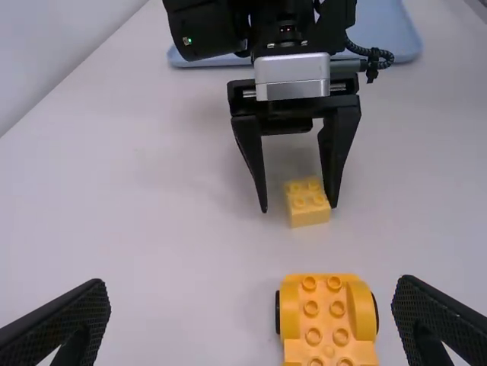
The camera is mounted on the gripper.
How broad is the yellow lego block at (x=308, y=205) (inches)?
I'd say 1.3 inches.
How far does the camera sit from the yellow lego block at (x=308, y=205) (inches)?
Maybe 9.5 inches.
